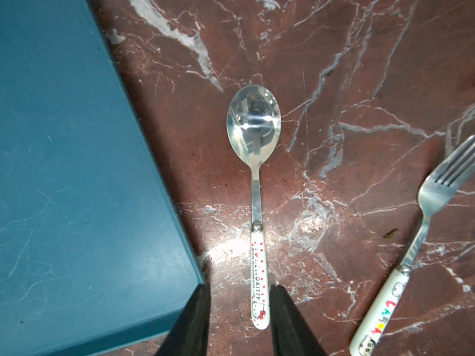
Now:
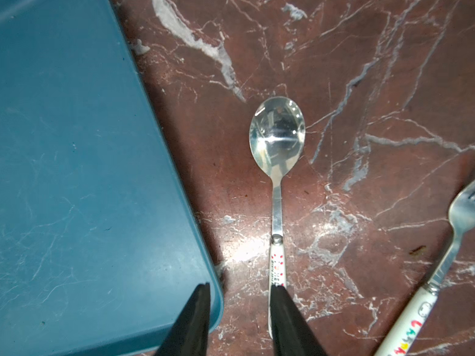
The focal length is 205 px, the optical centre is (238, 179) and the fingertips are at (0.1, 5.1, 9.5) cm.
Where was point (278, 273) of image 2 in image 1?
[258, 260]
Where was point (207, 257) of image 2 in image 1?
[189, 248]
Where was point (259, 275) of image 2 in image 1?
[241, 264]
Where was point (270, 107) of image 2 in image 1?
[244, 94]
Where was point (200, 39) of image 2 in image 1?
[175, 29]
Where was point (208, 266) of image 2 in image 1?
[191, 257]
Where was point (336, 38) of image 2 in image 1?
[309, 28]
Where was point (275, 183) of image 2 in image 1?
[254, 171]
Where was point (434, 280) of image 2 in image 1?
[406, 261]
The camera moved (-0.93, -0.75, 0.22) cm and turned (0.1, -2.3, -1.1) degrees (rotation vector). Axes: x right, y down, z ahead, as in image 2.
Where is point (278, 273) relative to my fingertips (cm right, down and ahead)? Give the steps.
Same point in image 1: (258, 260)
Lens distortion: small
Without the rotation = (258, 260) rotated by (-0.1, 2.3, 1.1) degrees = (265, 261)
Disparity in x = 265 - 278 = -13 px
Pixels from centre = 265 - 238 = 27 px
Depth = (focal length × move right - pixels from centre × move ahead) / disparity = (205 × (-0.93) - 27 × 0.22) / (-13) = (-190.65 - 5.94) / (-13) = -196.59 / (-13) = 15.1 cm
Right of the camera ≈ 2.9 cm
Down from the camera ≈ 6.5 cm
From the fingertips = (right, down, depth) - fingertips = (2.9, 6.5, 15.1) - (0.1, 5.1, 9.5) = (2.8, 1.4, 5.6) cm
Would closing now pinch that exact spot? no
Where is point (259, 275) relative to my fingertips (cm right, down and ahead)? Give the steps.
Same point in image 1: (241, 264)
Lens distortion: small
Without the rotation = (241, 264) rotated by (-0.1, 2.3, 1.1) degrees = (248, 265)
Disparity in x = 248 - 259 = -11 px
Pixels from centre = 248 - 238 = 10 px
Depth = (focal length × move right - pixels from centre × move ahead) / disparity = (205 × (-0.93) - 10 × 0.22) / (-11) = (-190.65 - 2.2) / (-11) = -192.85 / (-11) = 17.5 cm
Right of the camera ≈ 1.7 cm
Down from the camera ≈ 7.7 cm
From the fingertips = (right, down, depth) - fingertips = (1.7, 7.7, 17.5) - (0.1, 5.1, 9.5) = (1.6, 2.6, 8.0) cm
Would closing now pinch that exact spot? no
